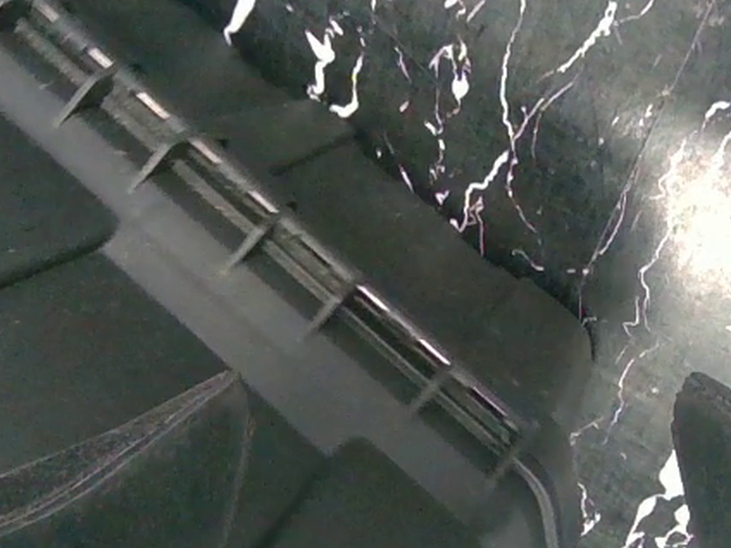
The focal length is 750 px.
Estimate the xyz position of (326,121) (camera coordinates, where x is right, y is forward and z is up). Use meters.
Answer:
(-0.014, 0.287, 0.057)

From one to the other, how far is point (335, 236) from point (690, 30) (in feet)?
0.416

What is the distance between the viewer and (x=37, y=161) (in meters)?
0.231

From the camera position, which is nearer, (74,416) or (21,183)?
(74,416)

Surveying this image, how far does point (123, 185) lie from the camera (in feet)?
0.752

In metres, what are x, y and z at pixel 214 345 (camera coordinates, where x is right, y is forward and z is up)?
(-0.041, 0.214, -0.020)

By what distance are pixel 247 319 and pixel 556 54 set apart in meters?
0.132

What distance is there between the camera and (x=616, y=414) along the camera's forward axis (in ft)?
0.922

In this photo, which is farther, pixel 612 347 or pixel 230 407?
pixel 612 347

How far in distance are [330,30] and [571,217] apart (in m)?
0.113

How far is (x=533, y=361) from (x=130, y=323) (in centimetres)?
12.1

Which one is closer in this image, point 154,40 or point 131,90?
point 131,90

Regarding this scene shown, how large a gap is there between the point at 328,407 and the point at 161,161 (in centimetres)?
8.9

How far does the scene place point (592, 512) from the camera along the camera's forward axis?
0.304 meters

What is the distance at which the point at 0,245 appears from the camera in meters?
0.208

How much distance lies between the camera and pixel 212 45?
297 mm

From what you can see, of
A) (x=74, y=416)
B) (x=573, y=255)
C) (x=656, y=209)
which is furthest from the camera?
(x=573, y=255)

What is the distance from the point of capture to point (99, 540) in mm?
92

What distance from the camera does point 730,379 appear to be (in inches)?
9.95

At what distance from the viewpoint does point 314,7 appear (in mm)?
282

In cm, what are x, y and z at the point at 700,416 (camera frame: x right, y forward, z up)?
(5.8, 12.2, -2.5)

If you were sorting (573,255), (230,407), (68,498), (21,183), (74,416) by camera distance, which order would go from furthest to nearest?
1. (573,255)
2. (21,183)
3. (74,416)
4. (230,407)
5. (68,498)

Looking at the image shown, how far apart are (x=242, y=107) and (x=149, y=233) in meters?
0.066
